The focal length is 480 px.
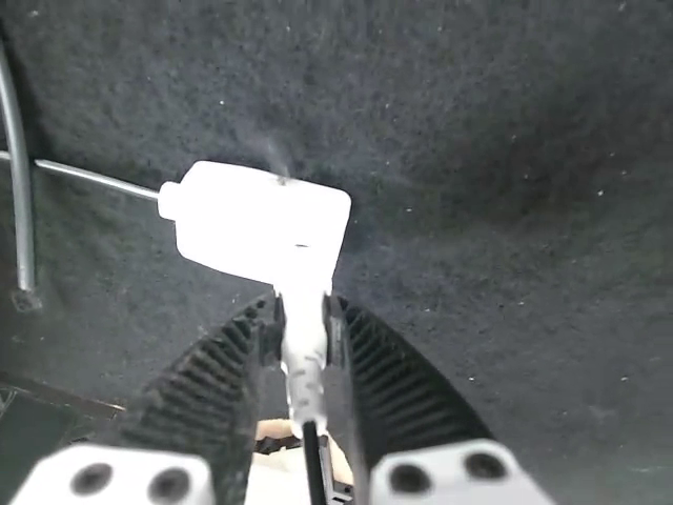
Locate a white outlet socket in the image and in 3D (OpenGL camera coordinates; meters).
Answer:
(258, 223), at (-0.021, 0.006, -0.141)

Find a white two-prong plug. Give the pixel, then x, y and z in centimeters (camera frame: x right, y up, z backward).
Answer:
[303,327], at (-0.7, -2.1, -12.4)

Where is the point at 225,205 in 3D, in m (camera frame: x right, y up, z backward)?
(-0.031, 0.012, -0.141)

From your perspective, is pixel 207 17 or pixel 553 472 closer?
pixel 207 17

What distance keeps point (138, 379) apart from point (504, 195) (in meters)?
0.190

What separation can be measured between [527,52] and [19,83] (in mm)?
135

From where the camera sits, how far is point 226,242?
0.481ft

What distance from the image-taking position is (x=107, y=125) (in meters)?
0.139

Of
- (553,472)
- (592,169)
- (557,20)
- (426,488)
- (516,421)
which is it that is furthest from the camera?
(553,472)

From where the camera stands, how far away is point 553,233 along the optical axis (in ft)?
0.477

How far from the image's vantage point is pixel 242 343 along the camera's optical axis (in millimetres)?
110

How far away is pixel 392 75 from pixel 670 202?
3.41 inches

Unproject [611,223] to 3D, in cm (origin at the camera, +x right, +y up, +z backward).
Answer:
(8.3, 0.6, -14.1)

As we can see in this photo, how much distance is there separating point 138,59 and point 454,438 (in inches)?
4.57

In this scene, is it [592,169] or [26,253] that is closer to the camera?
[592,169]

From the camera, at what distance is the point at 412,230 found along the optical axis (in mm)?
151

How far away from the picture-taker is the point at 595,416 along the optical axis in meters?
0.206

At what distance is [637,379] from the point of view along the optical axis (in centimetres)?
18.7

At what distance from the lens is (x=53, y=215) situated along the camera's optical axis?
0.546 ft
